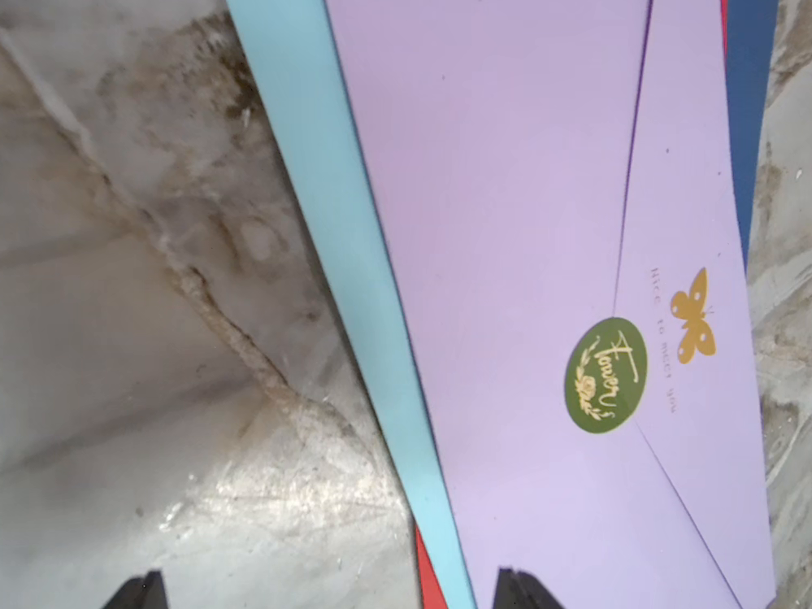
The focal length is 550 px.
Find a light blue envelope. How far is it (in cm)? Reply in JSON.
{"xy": [305, 81], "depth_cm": 11.6}
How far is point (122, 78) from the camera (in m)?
0.104
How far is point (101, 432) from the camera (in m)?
0.112
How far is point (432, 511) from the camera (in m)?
0.144
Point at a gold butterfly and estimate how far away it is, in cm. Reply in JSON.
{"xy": [693, 316], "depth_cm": 16.9}
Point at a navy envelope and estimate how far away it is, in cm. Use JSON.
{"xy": [752, 40], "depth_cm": 16.1}
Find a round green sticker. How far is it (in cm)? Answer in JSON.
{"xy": [606, 376], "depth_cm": 16.1}
